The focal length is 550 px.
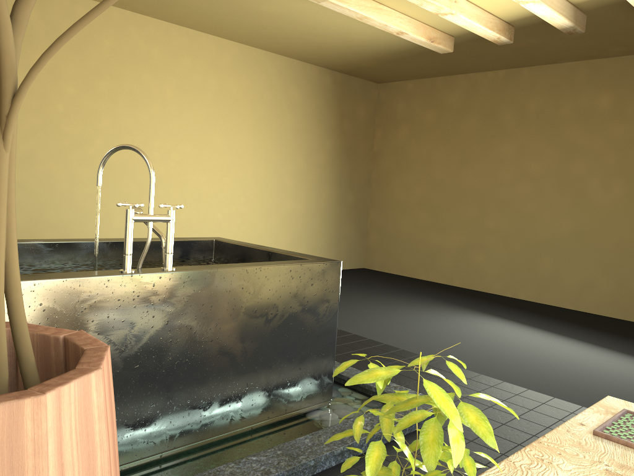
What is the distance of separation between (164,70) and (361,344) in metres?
3.44

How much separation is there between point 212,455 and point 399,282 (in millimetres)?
5008

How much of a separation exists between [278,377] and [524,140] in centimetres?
491

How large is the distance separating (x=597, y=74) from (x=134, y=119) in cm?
477

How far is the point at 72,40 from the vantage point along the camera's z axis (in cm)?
490

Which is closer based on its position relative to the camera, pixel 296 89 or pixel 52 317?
pixel 52 317

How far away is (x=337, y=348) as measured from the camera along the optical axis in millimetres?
3827

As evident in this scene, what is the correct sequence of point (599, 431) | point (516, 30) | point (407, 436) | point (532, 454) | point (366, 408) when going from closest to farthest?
point (532, 454), point (599, 431), point (407, 436), point (366, 408), point (516, 30)

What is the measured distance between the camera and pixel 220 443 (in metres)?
2.28

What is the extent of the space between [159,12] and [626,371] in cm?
494

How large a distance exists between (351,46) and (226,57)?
1372mm

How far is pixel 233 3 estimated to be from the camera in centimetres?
480

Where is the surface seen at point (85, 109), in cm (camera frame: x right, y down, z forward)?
(-213, -110, 505)

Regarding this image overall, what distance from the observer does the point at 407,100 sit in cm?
748

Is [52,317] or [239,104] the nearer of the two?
[52,317]

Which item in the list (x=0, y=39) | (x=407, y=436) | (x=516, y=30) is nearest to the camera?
(x=0, y=39)

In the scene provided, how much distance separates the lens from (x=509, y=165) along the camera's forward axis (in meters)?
6.44

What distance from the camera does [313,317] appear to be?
2600 millimetres

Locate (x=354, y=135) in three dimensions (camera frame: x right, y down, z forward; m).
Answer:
(0.52, -1.31, 7.61)

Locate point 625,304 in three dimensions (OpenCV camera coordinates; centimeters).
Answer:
(312, 75, 556)

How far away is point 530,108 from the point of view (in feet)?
20.5

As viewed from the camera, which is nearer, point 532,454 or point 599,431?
point 532,454

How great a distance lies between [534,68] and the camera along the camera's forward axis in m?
6.23
